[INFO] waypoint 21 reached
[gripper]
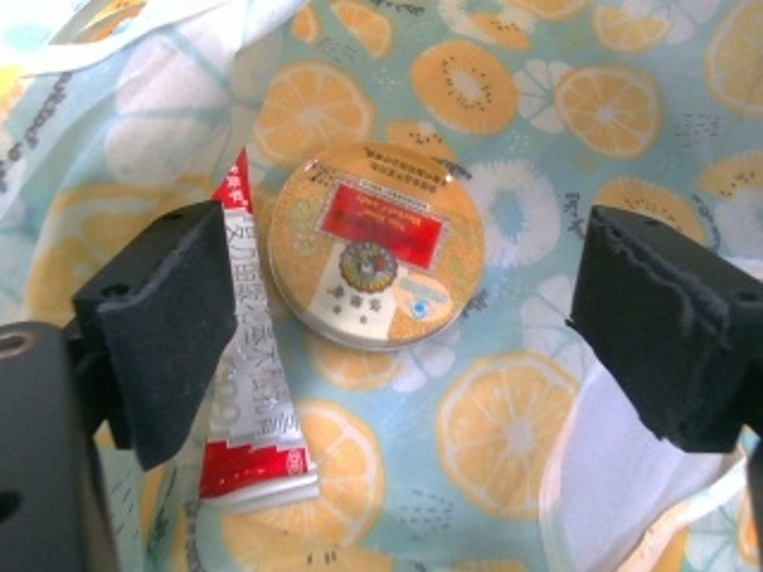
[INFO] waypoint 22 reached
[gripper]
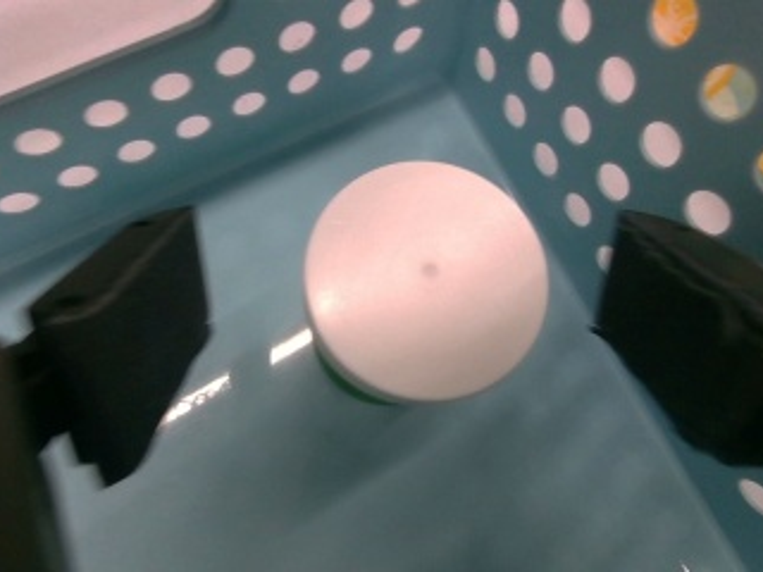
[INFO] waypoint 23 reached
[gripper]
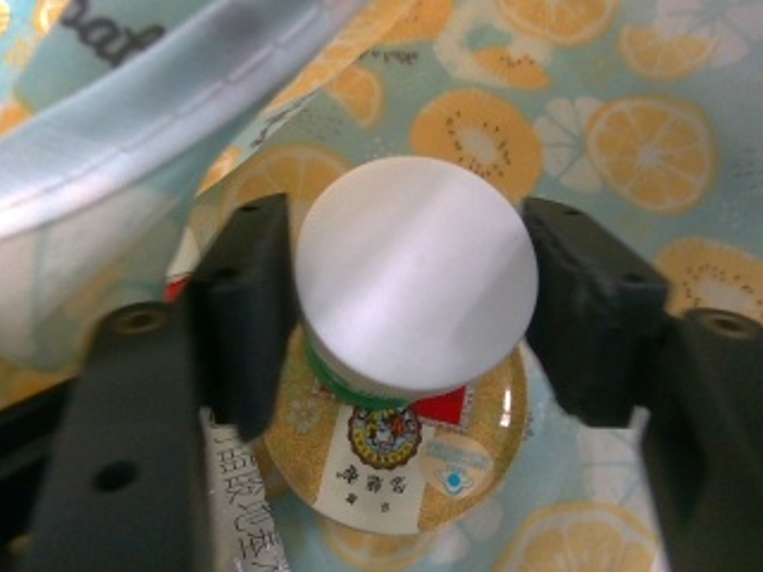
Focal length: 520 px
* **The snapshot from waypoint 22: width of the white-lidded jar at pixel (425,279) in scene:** 1.6in.
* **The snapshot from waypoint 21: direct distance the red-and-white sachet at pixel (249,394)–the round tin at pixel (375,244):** 2.4in.
